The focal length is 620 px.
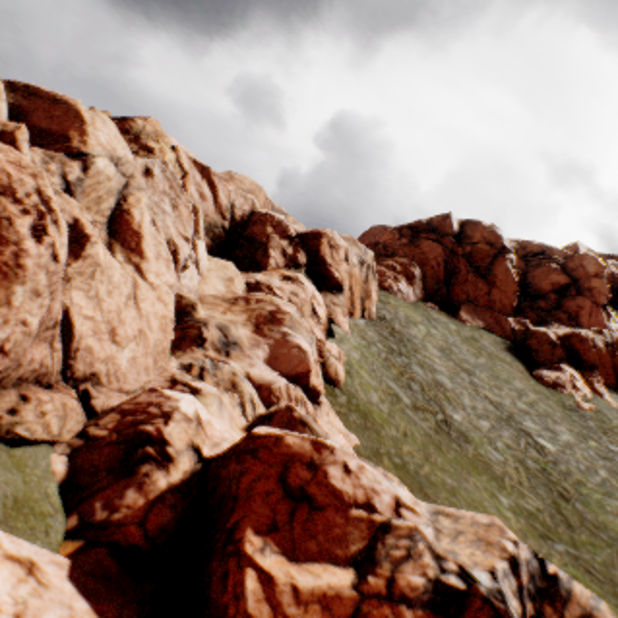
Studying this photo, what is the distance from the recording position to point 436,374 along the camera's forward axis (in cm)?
4405

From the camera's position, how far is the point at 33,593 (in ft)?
36.3

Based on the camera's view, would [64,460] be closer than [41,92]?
Yes

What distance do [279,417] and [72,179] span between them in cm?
1043

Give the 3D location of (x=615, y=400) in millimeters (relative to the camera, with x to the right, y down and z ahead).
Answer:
(28399, 8236, 56785)

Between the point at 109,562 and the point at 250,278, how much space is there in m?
24.7

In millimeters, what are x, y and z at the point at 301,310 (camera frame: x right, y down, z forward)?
(-335, -20, 36737)

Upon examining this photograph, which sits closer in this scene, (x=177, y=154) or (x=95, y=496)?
(x=95, y=496)

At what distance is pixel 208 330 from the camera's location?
2593 cm

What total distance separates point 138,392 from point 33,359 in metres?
4.72

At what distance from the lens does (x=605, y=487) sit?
39667 millimetres

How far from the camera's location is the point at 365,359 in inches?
1541

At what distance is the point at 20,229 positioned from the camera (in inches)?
550

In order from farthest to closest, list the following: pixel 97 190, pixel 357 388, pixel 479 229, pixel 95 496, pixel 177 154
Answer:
pixel 479 229
pixel 177 154
pixel 357 388
pixel 97 190
pixel 95 496

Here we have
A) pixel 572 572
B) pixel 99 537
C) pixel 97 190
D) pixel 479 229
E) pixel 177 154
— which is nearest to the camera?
pixel 99 537

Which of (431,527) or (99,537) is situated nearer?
(99,537)

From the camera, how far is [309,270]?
43.4 meters

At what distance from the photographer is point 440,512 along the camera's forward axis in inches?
605

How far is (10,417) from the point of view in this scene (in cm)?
1351

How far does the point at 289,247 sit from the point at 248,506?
97.3ft

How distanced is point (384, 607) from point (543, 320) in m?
58.3

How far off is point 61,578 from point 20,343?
4907 millimetres

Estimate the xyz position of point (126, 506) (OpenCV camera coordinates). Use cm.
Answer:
(-367, 396, 1345)
